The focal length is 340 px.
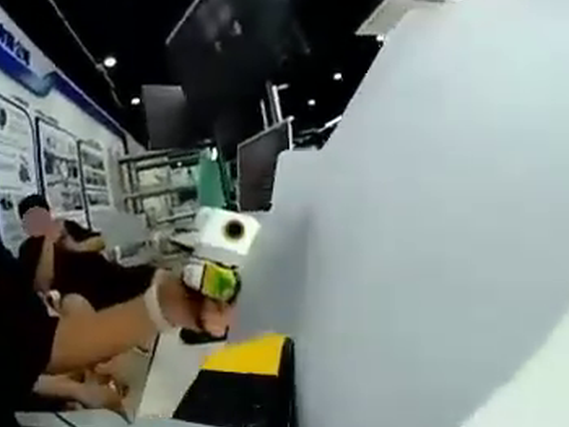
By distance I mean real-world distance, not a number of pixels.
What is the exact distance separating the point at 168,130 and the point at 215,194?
0.401 metres

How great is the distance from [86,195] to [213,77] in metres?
3.031

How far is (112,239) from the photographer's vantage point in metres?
3.695

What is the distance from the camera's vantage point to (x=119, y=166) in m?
4.984

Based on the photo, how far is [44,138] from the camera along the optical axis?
234.7 cm

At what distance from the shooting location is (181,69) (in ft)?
3.660

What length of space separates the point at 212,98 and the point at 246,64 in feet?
0.807

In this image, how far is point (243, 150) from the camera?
109.6cm

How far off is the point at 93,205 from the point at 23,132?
160.4 cm

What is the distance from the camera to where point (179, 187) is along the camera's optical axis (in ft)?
16.050

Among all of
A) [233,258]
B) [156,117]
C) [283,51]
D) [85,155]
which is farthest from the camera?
[85,155]

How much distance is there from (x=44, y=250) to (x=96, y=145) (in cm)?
290.0

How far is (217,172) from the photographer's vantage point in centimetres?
167.7

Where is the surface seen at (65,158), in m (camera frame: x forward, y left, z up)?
(2.814, 2.116, 0.486)

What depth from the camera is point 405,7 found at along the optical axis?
109.16 inches

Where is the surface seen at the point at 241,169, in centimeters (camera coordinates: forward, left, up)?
(110.9, 14.0, 14.2)

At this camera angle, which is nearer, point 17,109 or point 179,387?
point 179,387

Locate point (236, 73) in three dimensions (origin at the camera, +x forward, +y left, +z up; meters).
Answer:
(0.900, 0.136, 0.389)

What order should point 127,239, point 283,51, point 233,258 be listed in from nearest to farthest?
point 233,258, point 283,51, point 127,239

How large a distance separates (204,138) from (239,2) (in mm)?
1048

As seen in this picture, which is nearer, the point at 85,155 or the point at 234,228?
the point at 234,228

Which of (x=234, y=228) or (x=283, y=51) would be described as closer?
(x=234, y=228)

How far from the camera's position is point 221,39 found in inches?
34.49
